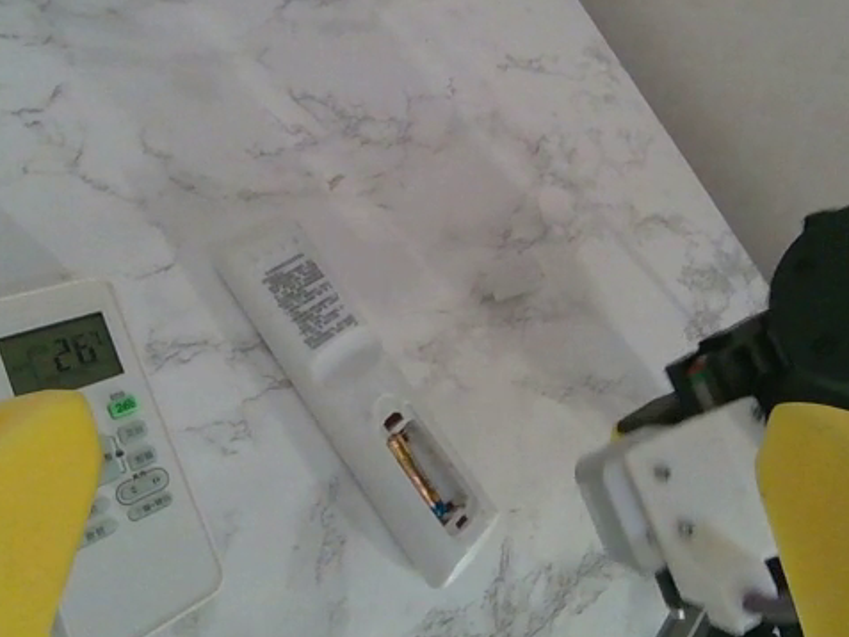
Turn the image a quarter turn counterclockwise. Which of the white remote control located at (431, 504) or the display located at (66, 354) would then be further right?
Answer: the white remote control
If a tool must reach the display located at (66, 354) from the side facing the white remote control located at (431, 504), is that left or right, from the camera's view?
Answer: right
